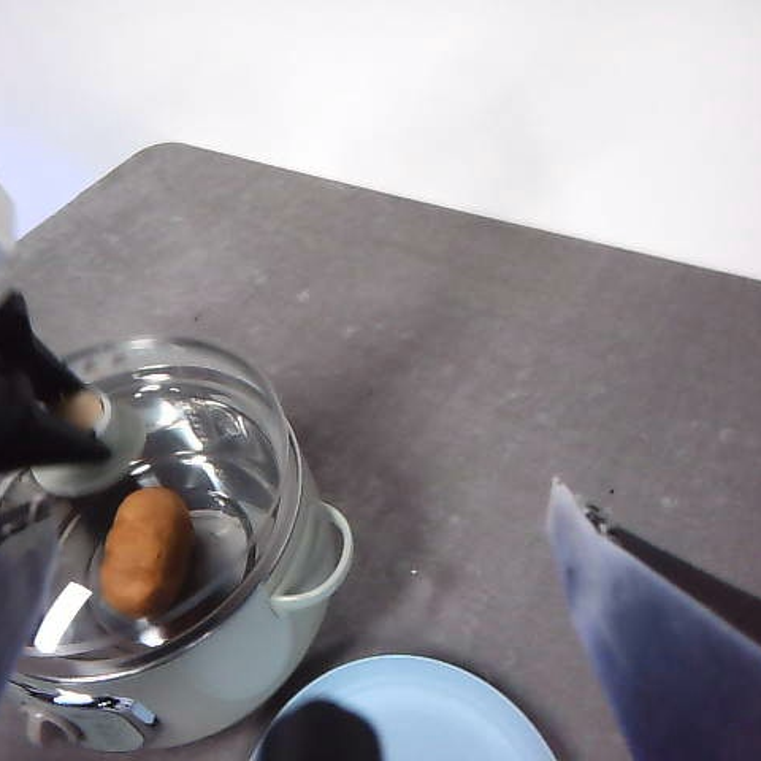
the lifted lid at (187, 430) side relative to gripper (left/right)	Left
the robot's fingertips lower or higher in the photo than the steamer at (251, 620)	Higher
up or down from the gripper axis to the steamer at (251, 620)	Down
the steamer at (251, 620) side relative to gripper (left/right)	Left
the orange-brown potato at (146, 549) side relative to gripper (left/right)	Left
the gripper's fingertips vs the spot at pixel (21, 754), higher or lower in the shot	Higher
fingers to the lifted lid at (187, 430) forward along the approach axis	37.8 centimeters
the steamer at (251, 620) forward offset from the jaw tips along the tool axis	22.3 centimeters
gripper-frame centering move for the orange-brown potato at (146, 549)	10.7 centimeters left, 20.6 centimeters down
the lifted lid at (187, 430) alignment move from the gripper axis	9.1 centimeters left, 16.1 centimeters down
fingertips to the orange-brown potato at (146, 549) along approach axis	28.8 centimeters
